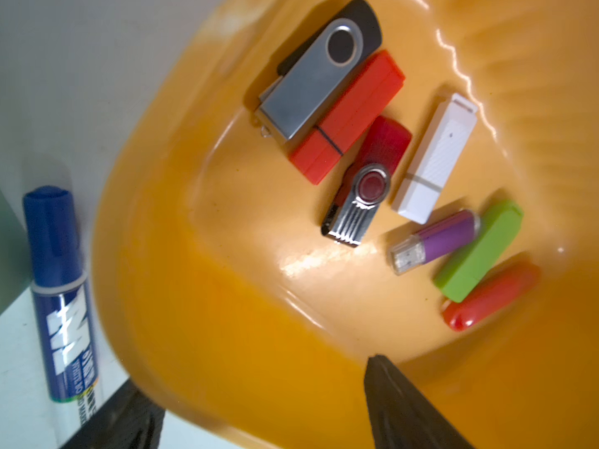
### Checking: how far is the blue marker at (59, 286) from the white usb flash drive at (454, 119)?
~0.167m

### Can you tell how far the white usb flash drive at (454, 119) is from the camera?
Looks like 0.114m.

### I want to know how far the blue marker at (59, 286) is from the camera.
Maybe 0.105m.

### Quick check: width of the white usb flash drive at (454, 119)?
0.017m wide.

